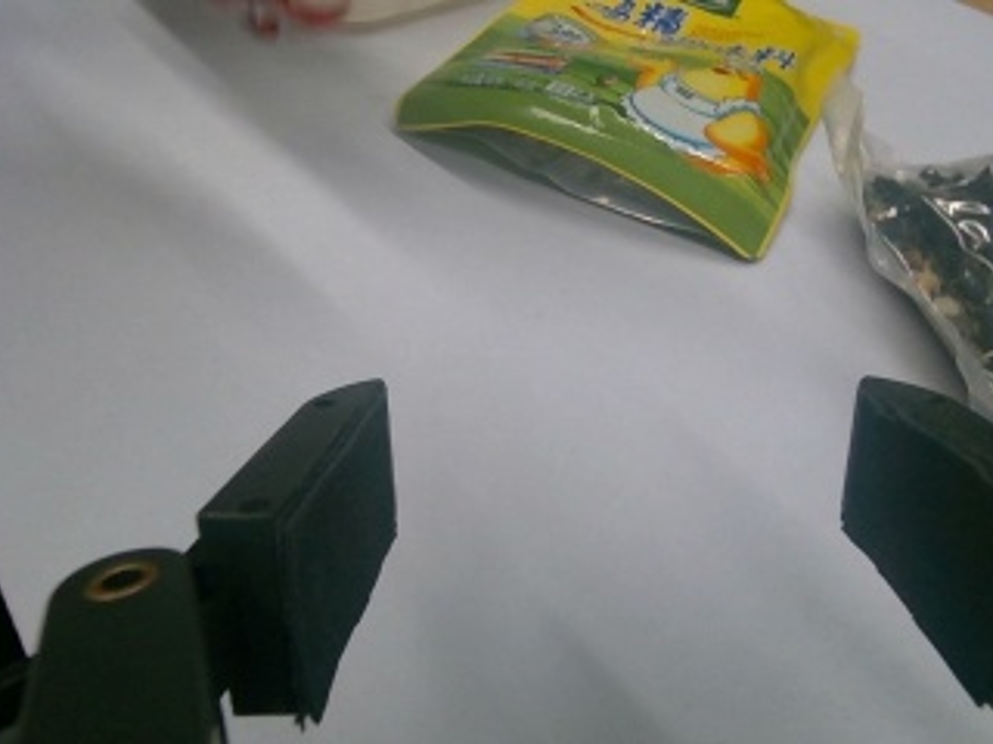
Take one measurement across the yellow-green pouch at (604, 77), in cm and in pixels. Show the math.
Real size: about 14.3 cm
Edges: (476, 34), (806, 145)
Apparent size = sqrt((806 - 476)^2 + (145 - 34)^2) = 348 px
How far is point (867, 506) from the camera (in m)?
0.093
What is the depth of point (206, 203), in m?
0.222
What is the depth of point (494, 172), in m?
0.247
